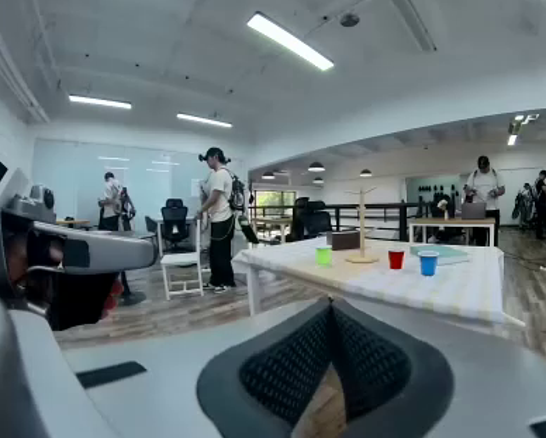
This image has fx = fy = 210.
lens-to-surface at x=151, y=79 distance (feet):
14
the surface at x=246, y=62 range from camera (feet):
12
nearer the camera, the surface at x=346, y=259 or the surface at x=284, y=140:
surface at x=346, y=259
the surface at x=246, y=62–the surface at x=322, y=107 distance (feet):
6
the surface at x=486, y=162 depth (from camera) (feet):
7
